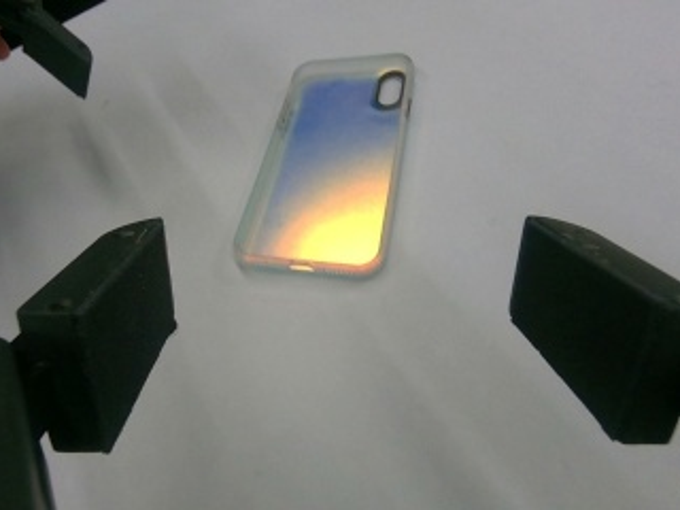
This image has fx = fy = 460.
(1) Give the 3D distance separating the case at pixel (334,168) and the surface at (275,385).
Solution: 11.8 cm.
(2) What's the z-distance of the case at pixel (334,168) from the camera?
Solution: 24.7 cm.
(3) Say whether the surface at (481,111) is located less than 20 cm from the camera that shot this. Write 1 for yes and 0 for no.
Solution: 0
